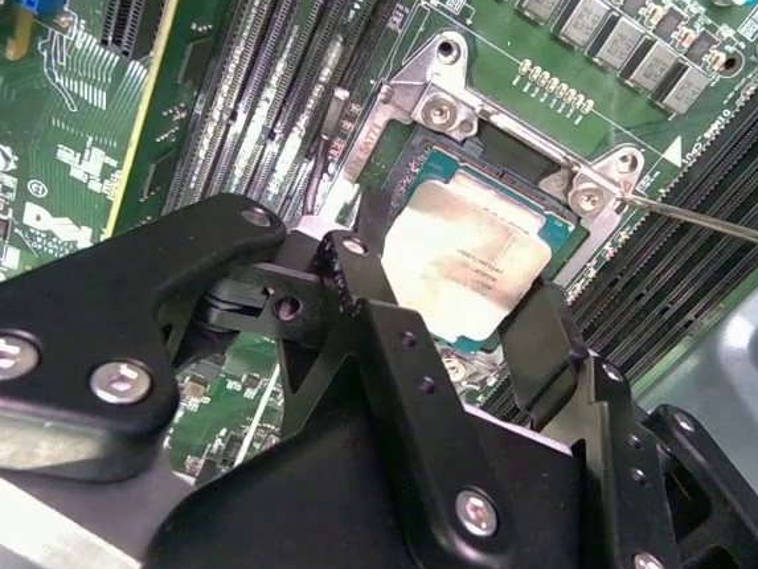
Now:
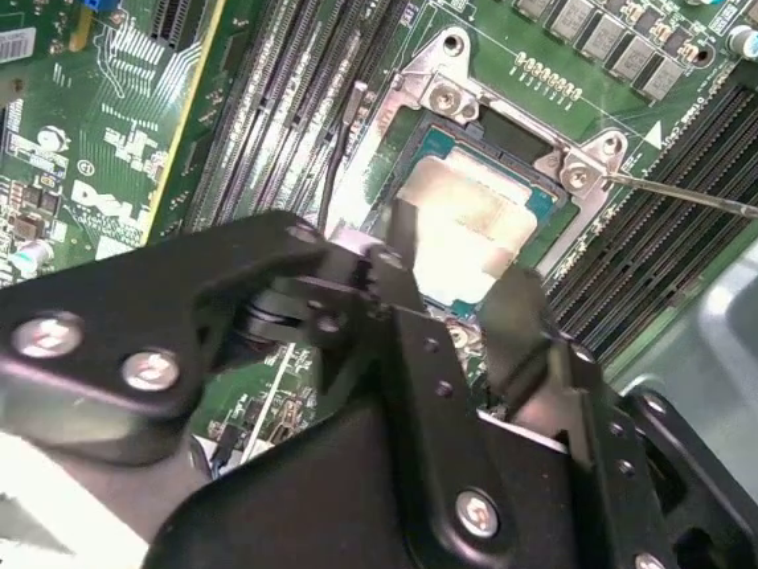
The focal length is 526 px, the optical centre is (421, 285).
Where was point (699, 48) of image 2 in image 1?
[726, 55]
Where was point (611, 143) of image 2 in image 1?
[626, 161]
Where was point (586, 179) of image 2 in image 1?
[598, 201]
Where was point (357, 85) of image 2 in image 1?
[338, 93]
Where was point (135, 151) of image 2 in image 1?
[92, 170]
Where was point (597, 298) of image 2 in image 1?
[607, 328]
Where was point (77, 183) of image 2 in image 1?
[28, 205]
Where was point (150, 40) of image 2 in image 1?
[101, 47]
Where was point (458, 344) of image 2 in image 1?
[453, 375]
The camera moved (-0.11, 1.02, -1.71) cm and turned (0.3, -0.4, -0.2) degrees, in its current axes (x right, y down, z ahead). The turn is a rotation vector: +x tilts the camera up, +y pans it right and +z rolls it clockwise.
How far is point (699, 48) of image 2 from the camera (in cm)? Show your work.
In image 1: (726, 55)
Lens distortion: small
With the camera's turn undone = (726, 55) rotated by (-0.3, 0.4, 0.2) degrees = (731, 58)
Shift in x = 731 - 699 = 32 px
Pixels from centre = 731 - 421 = 310 px
Depth = (focal length * move right - pixels from centre * move ahead) / shift = (526 * (-0.11) - 310 * (-1.71)) / 32 = (-57.86 - (-530.1)) / 32 = 472.24 / 32 = 14.8 cm
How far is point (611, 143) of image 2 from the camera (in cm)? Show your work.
In image 1: (626, 161)
Lens distortion: small
With the camera's turn undone = (626, 161) rotated by (-0.3, 0.4, 0.2) degrees = (630, 164)
Shift in y = 164 - 143 = 21 px
Pixels from centre = 164 - 285 = -121 px
Depth = (focal length * move down - pixels from centre * move ahead) / shift = (526 * 1.02 - (-121) * (-1.71)) / 21 = (536.52 - 206.91) / 21 = 329.61 / 21 = 15.7 cm
